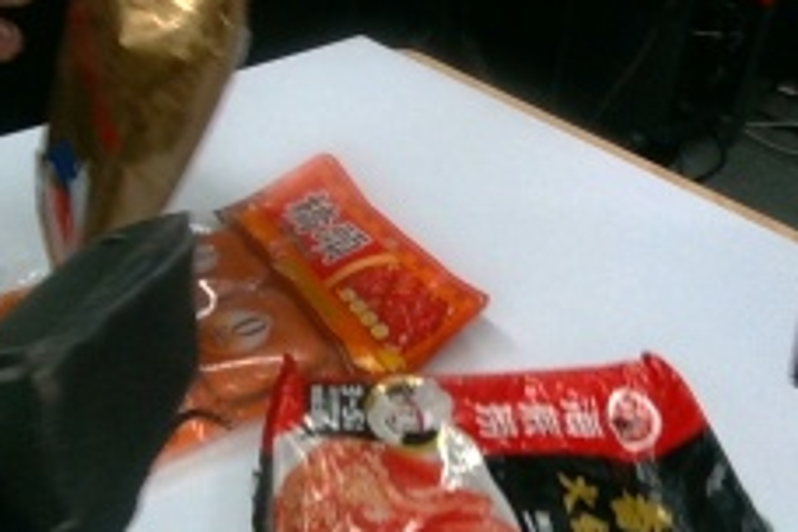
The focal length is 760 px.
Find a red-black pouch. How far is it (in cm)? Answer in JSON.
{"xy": [502, 509], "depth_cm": 30.4}
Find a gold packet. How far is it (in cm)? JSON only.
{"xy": [152, 47], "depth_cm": 23.6}
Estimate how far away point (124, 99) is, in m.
0.245
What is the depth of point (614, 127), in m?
1.750
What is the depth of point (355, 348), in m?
0.387
